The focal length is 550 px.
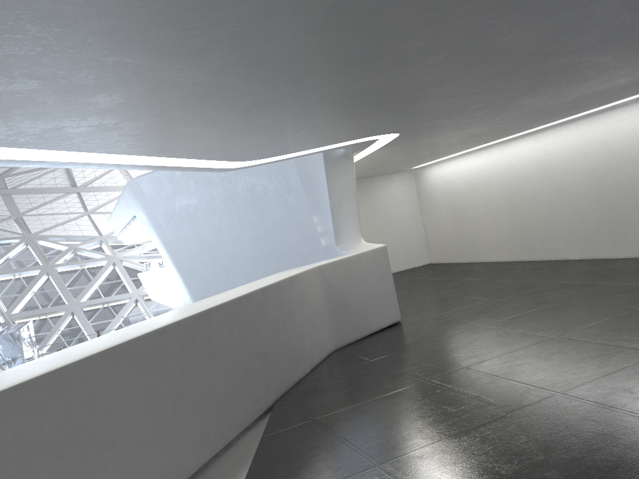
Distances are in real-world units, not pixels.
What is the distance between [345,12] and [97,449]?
4.28 meters

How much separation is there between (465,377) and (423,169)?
1498 centimetres

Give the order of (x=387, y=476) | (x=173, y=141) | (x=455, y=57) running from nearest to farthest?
(x=387, y=476) → (x=455, y=57) → (x=173, y=141)

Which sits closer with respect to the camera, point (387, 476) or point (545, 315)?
point (387, 476)

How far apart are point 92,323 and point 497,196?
37534mm

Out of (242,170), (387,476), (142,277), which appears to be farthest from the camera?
(142,277)

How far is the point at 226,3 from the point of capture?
3375mm

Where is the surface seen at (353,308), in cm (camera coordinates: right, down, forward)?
(68, 138, 1111)

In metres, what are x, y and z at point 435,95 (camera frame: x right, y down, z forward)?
(1.66, -2.05, 7.89)

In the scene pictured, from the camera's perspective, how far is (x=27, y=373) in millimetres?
4730

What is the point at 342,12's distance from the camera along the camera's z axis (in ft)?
13.0

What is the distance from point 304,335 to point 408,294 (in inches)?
268

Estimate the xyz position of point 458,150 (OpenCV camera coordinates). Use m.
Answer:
(4.41, -2.81, 17.52)

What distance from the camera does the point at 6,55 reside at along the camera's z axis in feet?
11.1

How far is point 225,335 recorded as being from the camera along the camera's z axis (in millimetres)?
7250

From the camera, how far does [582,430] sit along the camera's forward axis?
17.3ft

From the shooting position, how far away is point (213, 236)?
64.1 ft

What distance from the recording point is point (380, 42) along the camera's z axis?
4852mm

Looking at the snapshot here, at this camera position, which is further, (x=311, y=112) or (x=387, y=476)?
(x=311, y=112)

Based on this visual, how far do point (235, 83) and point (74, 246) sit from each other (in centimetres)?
4677

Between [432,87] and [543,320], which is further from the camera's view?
[543,320]

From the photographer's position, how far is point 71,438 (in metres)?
4.76

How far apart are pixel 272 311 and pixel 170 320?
232 centimetres
